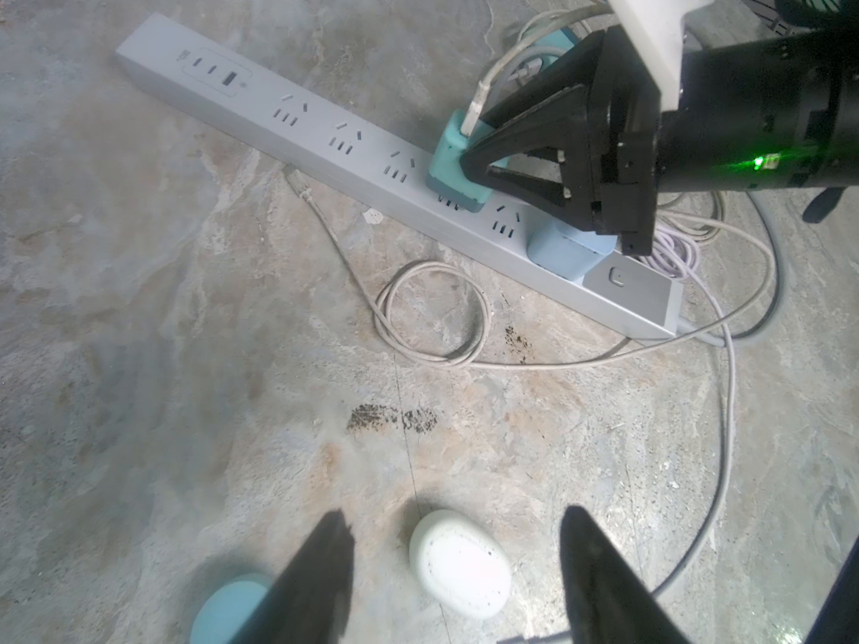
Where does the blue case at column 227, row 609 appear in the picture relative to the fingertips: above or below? below
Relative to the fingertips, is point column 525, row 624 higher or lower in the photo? lower
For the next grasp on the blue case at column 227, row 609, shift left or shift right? left
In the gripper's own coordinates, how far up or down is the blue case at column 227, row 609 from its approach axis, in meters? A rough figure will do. 0.13 meters down
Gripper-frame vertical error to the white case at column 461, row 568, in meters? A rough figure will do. 0.13 meters down
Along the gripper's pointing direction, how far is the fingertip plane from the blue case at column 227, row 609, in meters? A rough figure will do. 0.05 meters
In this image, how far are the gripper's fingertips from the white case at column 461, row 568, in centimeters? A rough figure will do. 15 centimeters
